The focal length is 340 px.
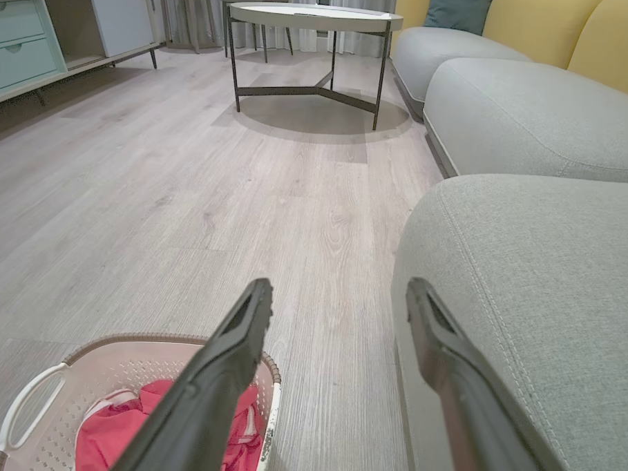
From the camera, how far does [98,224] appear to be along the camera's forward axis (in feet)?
3.245

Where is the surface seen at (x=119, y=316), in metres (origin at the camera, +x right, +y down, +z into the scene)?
(-0.397, 0.167, 0.726)

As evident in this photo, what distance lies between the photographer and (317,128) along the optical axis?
1667mm

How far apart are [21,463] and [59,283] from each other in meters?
0.508

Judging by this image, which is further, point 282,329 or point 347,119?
point 347,119

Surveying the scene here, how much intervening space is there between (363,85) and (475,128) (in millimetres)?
1630

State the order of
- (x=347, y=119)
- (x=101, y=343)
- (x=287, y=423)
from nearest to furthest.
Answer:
(x=101, y=343) → (x=287, y=423) → (x=347, y=119)

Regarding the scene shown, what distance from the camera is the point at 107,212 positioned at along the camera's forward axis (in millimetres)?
1037

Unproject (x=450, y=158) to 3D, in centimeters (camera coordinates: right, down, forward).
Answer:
(46.4, -26.2, 113.1)

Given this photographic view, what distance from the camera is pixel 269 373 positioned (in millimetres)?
466

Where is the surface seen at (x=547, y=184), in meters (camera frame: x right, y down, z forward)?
(0.326, -0.071, 0.454)

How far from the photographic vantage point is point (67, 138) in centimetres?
149.6

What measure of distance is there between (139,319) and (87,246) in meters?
0.331

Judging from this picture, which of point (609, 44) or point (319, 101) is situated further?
point (319, 101)

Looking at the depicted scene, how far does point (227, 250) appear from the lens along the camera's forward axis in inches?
35.52

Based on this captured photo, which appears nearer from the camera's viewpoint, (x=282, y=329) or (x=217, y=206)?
(x=282, y=329)

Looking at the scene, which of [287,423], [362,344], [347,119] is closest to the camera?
[287,423]

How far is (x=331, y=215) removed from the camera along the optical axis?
3.415ft

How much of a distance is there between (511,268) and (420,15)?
2931 mm

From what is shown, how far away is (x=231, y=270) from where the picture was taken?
33.05 inches

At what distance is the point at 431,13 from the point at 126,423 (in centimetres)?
304.1

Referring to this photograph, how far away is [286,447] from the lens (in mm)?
525

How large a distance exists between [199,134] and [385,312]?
1.230 meters
